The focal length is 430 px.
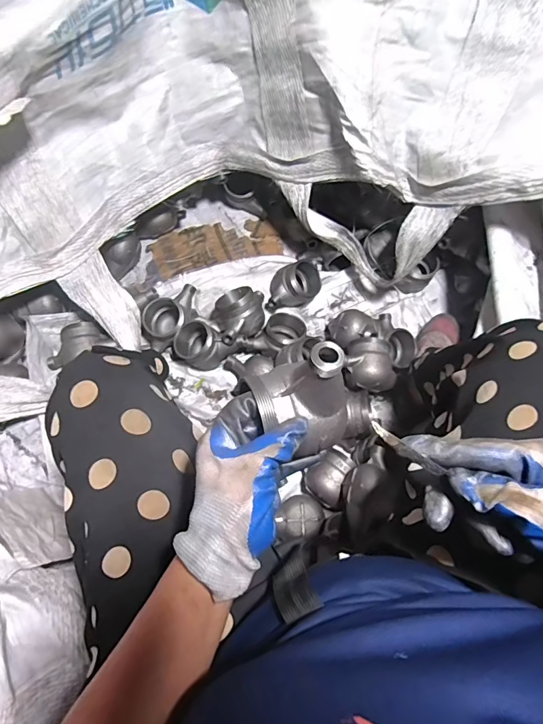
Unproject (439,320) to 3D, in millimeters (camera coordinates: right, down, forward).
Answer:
(338, -83, 855)

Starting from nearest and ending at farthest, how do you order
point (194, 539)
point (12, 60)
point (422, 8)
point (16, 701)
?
point (194, 539), point (16, 701), point (12, 60), point (422, 8)

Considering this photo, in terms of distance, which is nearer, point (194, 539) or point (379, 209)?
point (194, 539)

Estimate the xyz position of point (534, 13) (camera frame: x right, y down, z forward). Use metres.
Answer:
(0.378, -0.500, 0.611)

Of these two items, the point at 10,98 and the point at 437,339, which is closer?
the point at 10,98

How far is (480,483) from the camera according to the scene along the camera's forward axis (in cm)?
28.8

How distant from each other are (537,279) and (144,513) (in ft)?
2.400

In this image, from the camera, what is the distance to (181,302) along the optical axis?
2.794ft

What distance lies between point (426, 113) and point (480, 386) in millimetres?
506

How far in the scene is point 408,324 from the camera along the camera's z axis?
0.924 meters

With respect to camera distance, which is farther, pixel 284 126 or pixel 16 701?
pixel 284 126

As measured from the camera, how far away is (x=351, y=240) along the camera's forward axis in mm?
875

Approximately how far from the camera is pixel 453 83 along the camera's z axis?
680mm

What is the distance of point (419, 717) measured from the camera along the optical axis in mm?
191

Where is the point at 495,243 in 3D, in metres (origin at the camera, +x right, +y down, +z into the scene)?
(0.378, -0.200, 0.719)

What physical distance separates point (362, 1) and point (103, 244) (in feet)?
1.906

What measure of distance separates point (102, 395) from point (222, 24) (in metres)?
0.671

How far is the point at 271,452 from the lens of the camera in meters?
0.308

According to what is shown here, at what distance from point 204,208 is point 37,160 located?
37.5 cm

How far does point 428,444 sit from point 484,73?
0.658 m

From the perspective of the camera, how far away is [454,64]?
66.2 cm

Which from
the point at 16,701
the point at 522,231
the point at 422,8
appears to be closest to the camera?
the point at 16,701

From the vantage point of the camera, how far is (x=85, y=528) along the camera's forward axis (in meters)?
0.375
